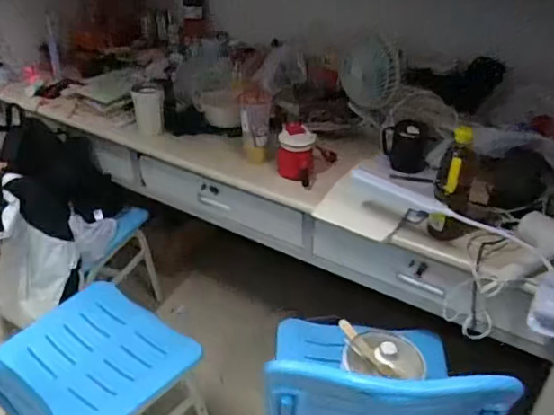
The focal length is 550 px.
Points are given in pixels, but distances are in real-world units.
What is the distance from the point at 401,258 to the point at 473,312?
0.20 meters

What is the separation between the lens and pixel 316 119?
159.9 cm

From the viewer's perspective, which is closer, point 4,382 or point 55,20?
point 4,382

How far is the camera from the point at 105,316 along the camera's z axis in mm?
1431

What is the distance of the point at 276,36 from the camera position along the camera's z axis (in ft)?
6.11

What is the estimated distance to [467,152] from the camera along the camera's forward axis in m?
1.14

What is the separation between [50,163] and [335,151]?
838mm

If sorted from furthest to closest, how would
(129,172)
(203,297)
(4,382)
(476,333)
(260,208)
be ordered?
1. (203,297)
2. (129,172)
3. (260,208)
4. (476,333)
5. (4,382)

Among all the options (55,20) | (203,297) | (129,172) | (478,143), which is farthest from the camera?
(203,297)

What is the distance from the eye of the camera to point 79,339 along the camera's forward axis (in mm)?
1370

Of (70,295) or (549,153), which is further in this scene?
(70,295)

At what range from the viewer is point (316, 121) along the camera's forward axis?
159.9 centimetres

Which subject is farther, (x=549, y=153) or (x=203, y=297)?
(x=203, y=297)

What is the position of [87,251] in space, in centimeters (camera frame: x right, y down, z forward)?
(-53.9, 12.4, 155.8)

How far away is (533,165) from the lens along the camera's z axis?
50.45 inches

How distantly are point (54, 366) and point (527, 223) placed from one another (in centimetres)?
113.8

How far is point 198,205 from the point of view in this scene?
5.137 feet

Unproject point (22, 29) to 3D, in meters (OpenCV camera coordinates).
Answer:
(-0.824, -0.579, 1.773)

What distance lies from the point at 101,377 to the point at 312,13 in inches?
49.56

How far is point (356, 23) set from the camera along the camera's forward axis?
1.73m

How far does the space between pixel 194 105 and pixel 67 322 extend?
0.70m

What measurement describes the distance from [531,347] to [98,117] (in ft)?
4.22

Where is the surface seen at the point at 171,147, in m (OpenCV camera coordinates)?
(-0.302, -0.171, 1.561)
